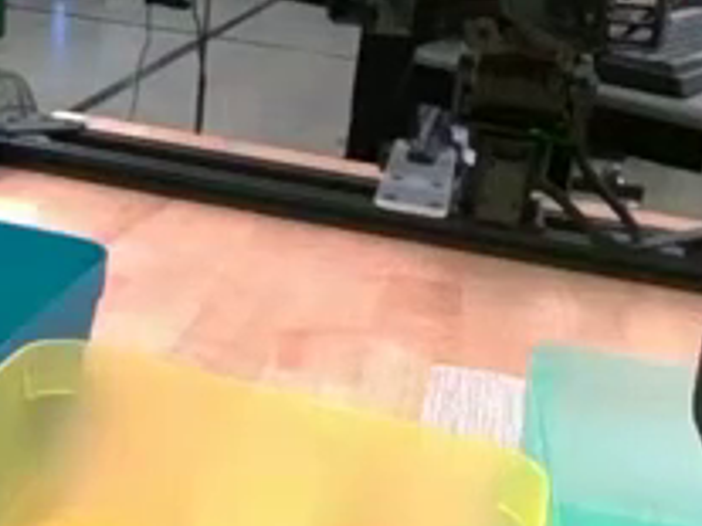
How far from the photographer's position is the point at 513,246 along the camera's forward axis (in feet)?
2.496

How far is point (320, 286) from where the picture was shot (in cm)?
66.2

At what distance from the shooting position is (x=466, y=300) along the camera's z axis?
0.681m

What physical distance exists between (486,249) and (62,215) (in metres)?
0.286

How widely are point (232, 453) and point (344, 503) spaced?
42 millimetres

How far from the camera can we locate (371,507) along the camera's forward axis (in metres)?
0.387

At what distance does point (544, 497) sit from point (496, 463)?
0.022m

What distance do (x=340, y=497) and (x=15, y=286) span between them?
0.663 feet

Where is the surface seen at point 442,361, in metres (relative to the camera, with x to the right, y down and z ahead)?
(0.045, 0.050, 0.591)

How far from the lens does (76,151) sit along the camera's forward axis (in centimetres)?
80.3

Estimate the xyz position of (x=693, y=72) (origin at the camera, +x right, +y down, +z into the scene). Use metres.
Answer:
(0.327, -0.186, 1.101)

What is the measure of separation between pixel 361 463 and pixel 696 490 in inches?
6.94

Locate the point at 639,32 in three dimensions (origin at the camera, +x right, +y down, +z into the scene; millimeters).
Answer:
(164, -134, 652)

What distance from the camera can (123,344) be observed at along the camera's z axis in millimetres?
551

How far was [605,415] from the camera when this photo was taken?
48.9 centimetres

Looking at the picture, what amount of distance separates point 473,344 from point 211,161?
0.308m

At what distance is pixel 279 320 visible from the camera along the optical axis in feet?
2.000

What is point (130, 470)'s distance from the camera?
40.1cm
